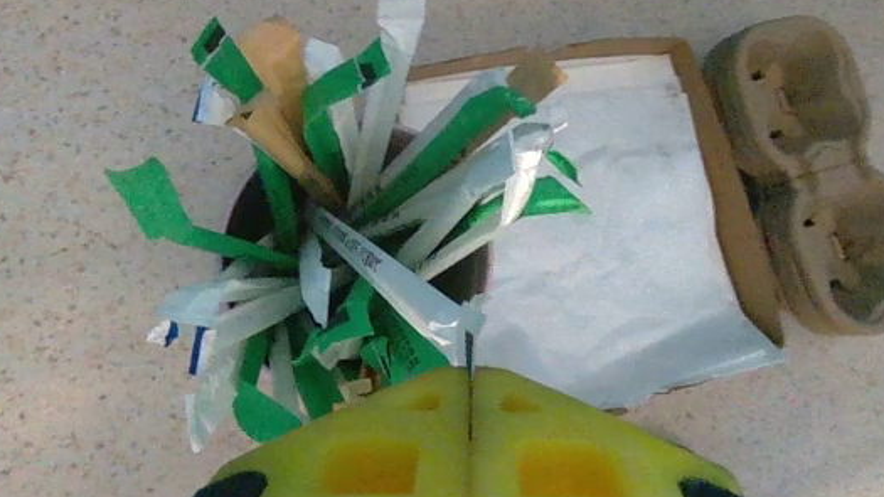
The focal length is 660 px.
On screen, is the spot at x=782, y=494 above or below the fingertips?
Below.
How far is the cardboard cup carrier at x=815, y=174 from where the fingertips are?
~41.2 centimetres.
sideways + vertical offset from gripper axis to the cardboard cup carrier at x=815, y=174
22.8 centimetres to the right, 12.9 centimetres down.
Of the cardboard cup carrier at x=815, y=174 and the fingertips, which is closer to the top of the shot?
The cardboard cup carrier at x=815, y=174.
